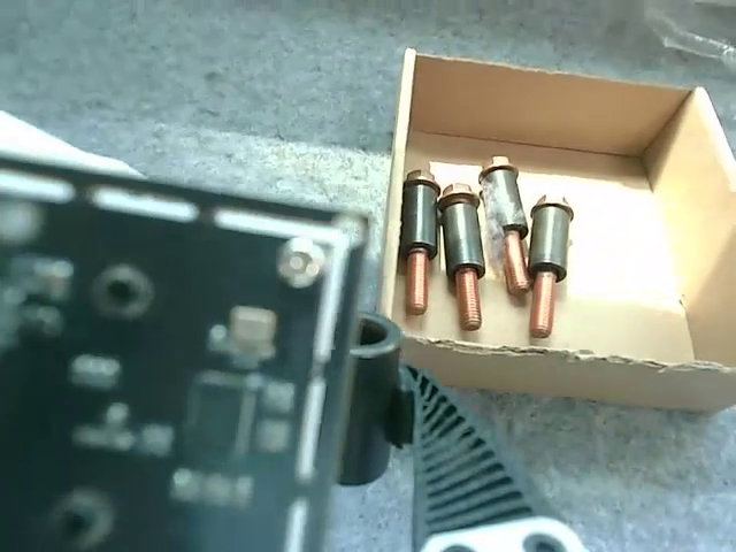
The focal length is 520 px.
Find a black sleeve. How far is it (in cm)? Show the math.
Position in the image: (368, 408)
Edge pixels: (373, 481), (389, 320)
Apparent size = √((389 − 373)² + (481 − 320)²) = 162 px
Real size ≈ 3.6 cm
Depth = focal length × real size / apparent size = 520 × 3.6 / 162 = 11.6 cm
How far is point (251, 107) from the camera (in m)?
0.298
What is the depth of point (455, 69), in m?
0.261
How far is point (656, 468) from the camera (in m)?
0.210
